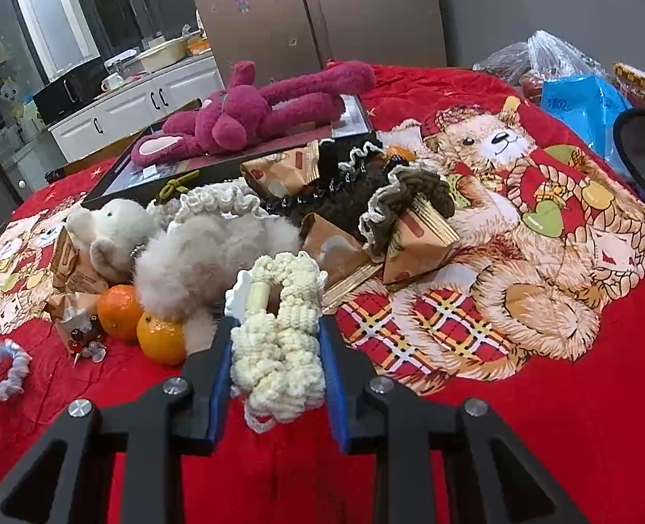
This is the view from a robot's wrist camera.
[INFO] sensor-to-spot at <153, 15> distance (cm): 138
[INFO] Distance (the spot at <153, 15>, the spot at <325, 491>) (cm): 235
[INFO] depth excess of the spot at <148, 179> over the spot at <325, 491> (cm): 21
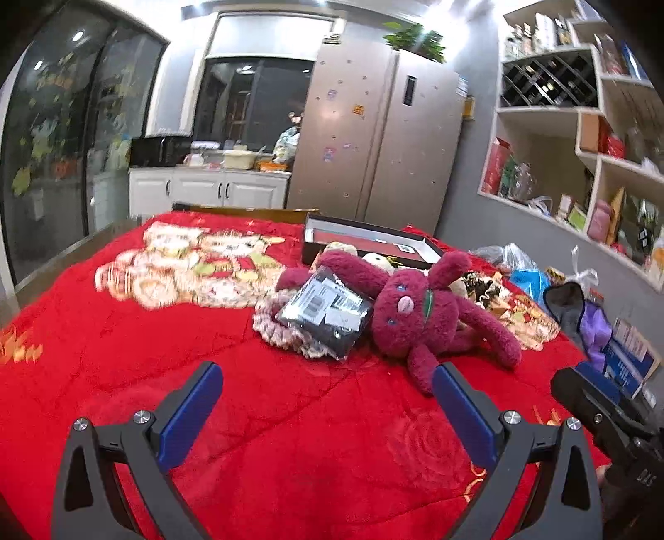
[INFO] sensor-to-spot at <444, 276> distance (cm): 23
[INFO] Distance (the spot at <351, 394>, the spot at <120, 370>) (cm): 20
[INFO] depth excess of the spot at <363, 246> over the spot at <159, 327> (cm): 32
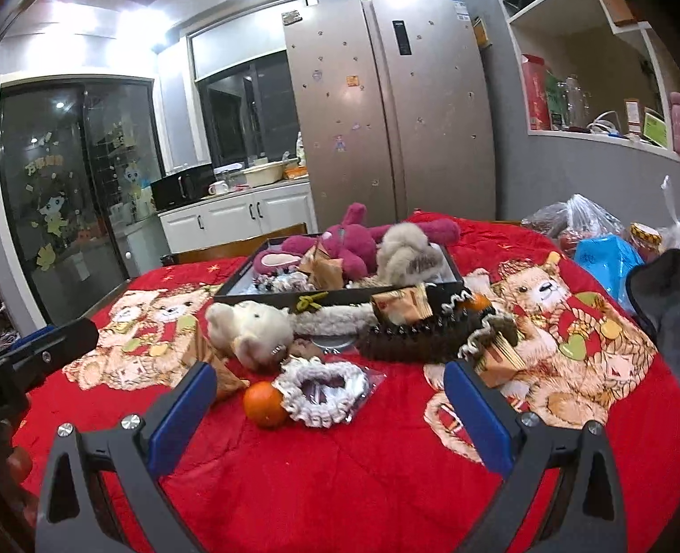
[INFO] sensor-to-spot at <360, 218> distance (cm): 43
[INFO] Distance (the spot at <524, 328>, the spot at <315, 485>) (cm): 25
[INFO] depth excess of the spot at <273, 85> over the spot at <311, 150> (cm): 57
